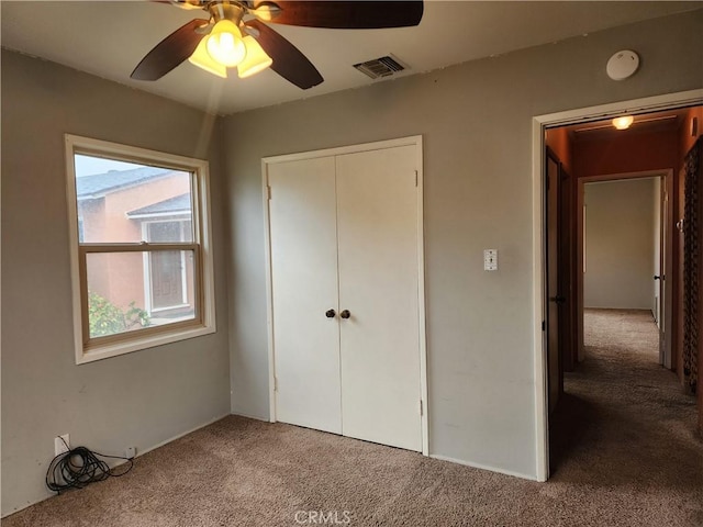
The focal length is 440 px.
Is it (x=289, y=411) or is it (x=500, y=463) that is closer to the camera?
(x=500, y=463)

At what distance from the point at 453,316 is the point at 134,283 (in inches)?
84.3

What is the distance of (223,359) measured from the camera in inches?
142

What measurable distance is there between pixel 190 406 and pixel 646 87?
11.5 feet

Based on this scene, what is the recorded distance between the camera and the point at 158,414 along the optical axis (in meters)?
3.09

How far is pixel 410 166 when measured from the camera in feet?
9.35

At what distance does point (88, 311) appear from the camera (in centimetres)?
274

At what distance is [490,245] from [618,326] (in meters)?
5.84

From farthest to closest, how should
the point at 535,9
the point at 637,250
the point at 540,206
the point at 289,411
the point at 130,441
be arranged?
the point at 637,250, the point at 289,411, the point at 130,441, the point at 540,206, the point at 535,9

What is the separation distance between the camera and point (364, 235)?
120 inches

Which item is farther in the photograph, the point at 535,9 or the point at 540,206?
the point at 540,206

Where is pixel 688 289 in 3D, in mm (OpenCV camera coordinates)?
(2950, 226, 3891)

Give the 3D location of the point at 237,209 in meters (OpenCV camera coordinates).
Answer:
(-0.91, -0.44, 3.56)

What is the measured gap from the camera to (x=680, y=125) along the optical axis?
439cm

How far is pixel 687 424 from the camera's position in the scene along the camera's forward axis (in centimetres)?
323

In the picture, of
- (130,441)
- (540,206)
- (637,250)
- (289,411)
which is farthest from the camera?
(637,250)

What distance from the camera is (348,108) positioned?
304 centimetres

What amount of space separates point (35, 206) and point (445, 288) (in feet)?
7.83

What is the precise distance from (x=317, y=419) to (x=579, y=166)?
13.2ft

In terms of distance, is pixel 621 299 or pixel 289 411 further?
pixel 621 299

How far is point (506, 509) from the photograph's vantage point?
226 centimetres

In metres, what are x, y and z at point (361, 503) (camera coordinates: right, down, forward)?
(0.06, 1.27, 2.36)

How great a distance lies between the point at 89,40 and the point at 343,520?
108 inches
